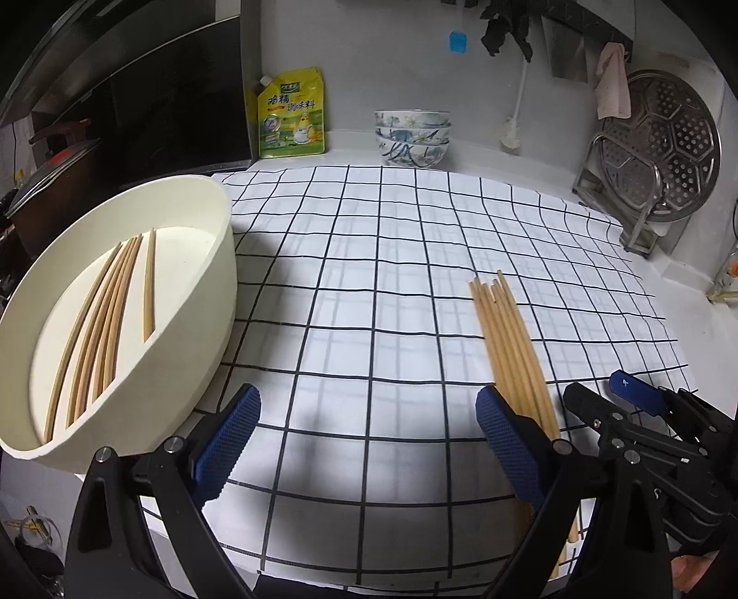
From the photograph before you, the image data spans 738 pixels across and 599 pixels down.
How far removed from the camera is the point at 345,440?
14.5 centimetres

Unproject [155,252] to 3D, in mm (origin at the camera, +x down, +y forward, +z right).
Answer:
(-56, 216, -209)

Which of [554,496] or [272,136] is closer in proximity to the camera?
[554,496]

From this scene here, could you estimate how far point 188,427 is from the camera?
0.14 m

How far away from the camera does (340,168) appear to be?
359mm

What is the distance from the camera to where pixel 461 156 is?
459 millimetres

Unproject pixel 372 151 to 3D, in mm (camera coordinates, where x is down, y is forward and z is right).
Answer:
(-291, 464, 6)

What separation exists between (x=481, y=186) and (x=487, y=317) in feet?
0.76

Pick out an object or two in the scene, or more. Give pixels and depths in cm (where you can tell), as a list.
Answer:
- cream bowl [198,294]: 11.6 cm
- rack [654,151]
- checked cloth [369,277]: 23.4 cm
- yellow refill pouch [290,120]: 41.0 cm

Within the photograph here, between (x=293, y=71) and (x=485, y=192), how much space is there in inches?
15.66

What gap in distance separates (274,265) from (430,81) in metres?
0.42

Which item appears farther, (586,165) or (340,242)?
(586,165)

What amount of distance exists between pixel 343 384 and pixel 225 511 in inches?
4.17

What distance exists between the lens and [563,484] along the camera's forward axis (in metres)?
0.05

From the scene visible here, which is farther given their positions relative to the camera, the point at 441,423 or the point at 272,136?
the point at 272,136

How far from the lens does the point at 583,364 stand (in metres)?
0.18

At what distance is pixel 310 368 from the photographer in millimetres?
175

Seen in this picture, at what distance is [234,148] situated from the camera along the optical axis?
40.3 centimetres
